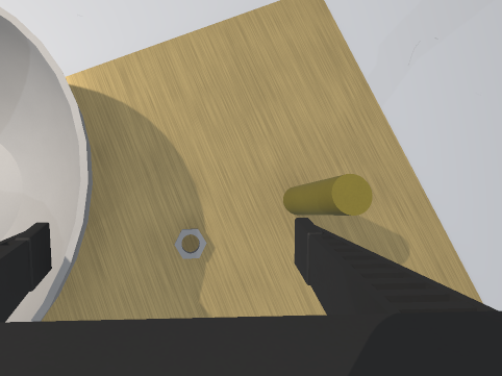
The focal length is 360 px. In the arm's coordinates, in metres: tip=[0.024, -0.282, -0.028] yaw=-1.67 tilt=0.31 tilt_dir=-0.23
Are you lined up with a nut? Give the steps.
Nut: pixel (197, 251)
Where the gripper would land: (176, 233)
Error right in the image ≈ 0.012 m
Error up in the image ≈ -0.009 m
Image right, in the arm's axes = (cos(yaw), sin(yaw)) = (cos(-1.67), sin(-1.67)) = (-0.099, -0.995)
Image up, in the arm's axes = (-sin(yaw), cos(yaw)) = (0.995, -0.099)
Move = error right × image right + error up × image up = 0.012 × (-0.099, -0.995) + (-0.009) × (0.995, -0.099) = (-0.010, -0.011) m
Target = tip + move = (0.024, -0.282) + (-0.010, -0.011) = (0.014, -0.293) m
Distance to move = √((-0.010)² + (-0.011)²) = 0.015 m
Lined up (within 0.02 m)? 0.015 < 0.02, so yes
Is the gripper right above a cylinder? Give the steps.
Cylinder: pixel (330, 197)
Where the gripper would land: (176, 233)
Error right in the image ≈ 0.066 m
Error up in the image ≈ 0.018 m
Image right, in the arm's axes = (cos(yaw), sin(yaw)) = (cos(-1.67), sin(-1.67)) = (-0.099, -0.995)
Image up, in the arm's axes = (-sin(yaw), cos(yaw)) = (0.995, -0.099)
Move = error right × image right + error up × image up = 0.066 × (-0.099, -0.995) + 0.018 × (0.995, -0.099) = (0.011, -0.067) m
Target = tip + move = (0.024, -0.282) + (0.011, -0.067) = (0.035, -0.349) m
Distance to move = √(0.011² + (-0.067)²) = 0.068 m
Lined up (within 0.02 m)? 0.068 ≥ 0.02, so no
